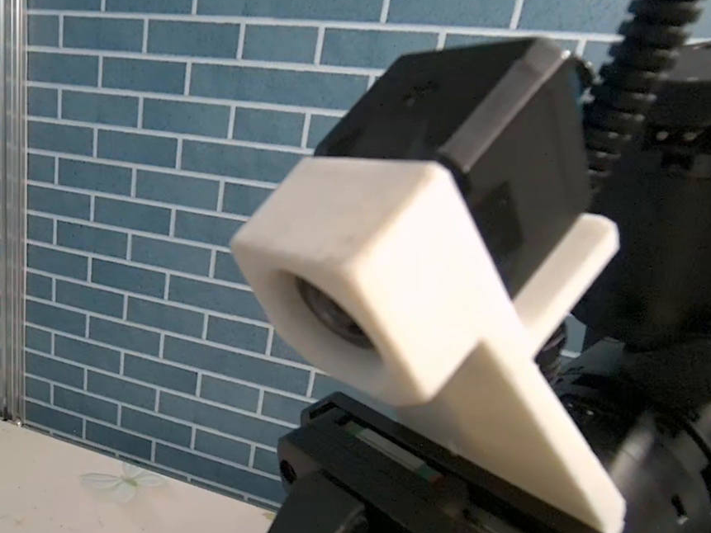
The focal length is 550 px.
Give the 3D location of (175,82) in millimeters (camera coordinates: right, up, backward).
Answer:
(-228, 212, -698)

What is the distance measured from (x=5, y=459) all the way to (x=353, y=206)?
2.491 ft

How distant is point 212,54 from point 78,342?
422 millimetres

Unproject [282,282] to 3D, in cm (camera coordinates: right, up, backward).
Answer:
(-1.2, -0.3, -8.9)

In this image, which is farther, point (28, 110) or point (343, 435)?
point (28, 110)

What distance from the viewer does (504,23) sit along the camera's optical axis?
0.659 m

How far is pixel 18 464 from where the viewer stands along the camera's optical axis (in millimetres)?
628

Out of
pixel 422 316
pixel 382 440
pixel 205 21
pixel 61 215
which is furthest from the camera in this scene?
pixel 61 215

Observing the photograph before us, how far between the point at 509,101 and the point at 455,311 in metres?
0.029

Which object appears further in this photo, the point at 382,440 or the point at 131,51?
the point at 131,51

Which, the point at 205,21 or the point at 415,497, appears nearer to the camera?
the point at 415,497

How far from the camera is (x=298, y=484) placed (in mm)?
132

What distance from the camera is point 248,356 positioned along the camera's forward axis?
28.93 inches

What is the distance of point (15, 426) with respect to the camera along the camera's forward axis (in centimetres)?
70.8

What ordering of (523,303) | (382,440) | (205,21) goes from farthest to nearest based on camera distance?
(205,21)
(382,440)
(523,303)

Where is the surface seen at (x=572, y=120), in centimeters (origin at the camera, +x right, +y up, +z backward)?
(3.1, 2.0, -10.4)

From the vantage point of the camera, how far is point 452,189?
0.084 meters

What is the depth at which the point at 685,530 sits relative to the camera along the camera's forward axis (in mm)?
149

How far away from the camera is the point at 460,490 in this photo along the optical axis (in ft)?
0.419

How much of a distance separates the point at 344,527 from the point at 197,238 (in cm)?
64.1

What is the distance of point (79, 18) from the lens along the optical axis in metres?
0.698

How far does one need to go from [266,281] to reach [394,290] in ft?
0.076

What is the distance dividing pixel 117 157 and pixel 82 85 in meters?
0.098
